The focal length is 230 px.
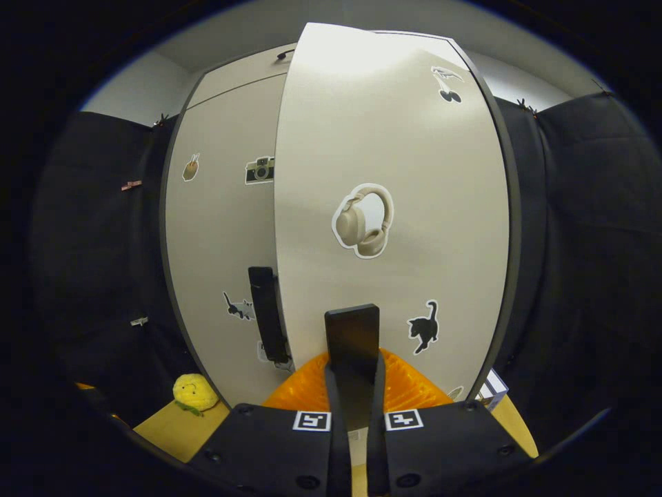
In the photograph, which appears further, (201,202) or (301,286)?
(201,202)

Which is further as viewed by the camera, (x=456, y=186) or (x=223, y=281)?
(x=223, y=281)

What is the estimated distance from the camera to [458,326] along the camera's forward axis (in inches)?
5.59

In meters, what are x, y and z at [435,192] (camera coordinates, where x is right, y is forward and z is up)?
(0.066, 0.126, 0.041)

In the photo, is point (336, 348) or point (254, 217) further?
point (254, 217)

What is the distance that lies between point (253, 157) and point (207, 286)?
0.13 m

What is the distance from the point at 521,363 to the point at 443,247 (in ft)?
2.35

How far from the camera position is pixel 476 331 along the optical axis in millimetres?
144

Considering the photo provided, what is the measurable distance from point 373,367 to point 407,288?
62 millimetres

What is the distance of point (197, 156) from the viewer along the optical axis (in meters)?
0.16

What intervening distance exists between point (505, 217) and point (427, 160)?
0.275 ft

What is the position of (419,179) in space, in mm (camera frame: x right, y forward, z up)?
(55, 125, 50)

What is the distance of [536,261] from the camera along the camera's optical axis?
1.299 feet

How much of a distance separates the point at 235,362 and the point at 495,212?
0.944 feet

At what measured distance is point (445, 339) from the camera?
143 millimetres

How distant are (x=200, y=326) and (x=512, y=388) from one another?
885 mm

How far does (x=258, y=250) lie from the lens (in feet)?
0.55

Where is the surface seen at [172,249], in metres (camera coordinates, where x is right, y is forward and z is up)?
(-0.157, 0.176, 0.000)

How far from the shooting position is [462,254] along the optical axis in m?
0.13

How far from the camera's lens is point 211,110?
154 millimetres

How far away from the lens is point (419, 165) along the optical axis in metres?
0.12
